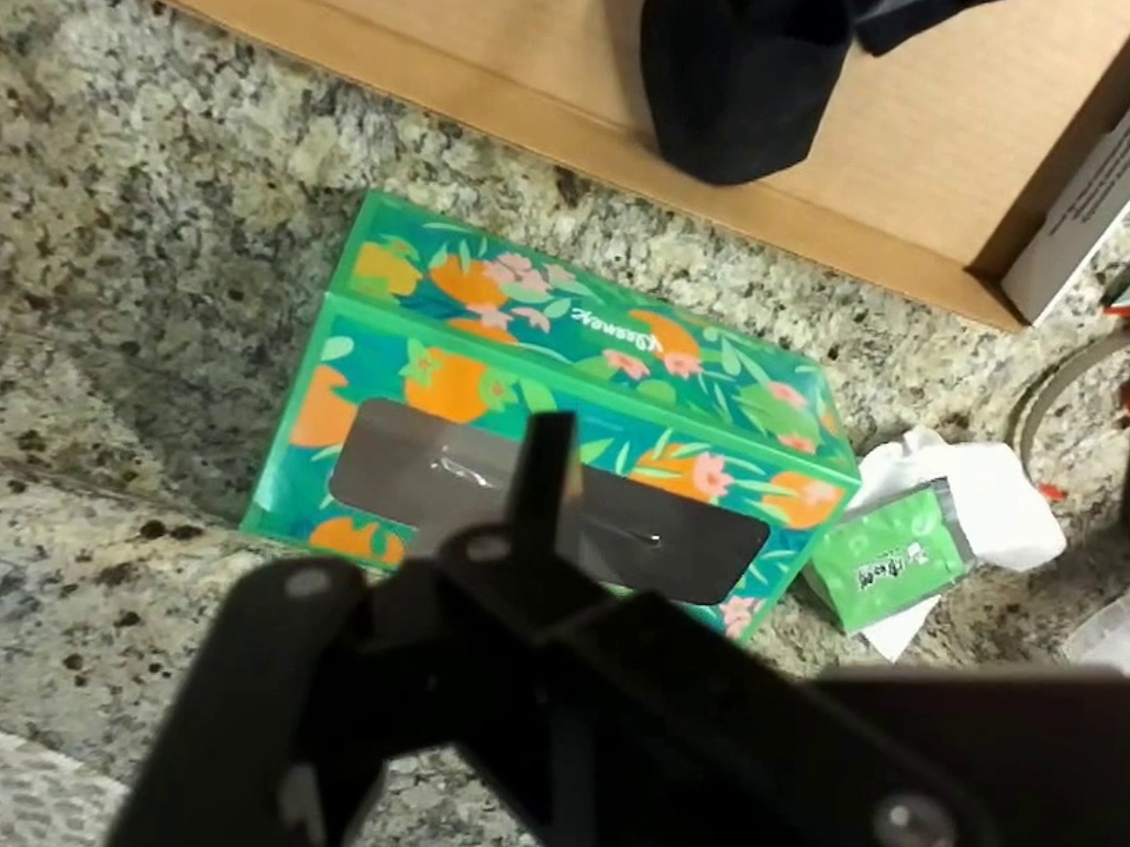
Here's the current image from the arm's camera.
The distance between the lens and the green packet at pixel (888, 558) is 518 mm.
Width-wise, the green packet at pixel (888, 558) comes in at 80 mm.
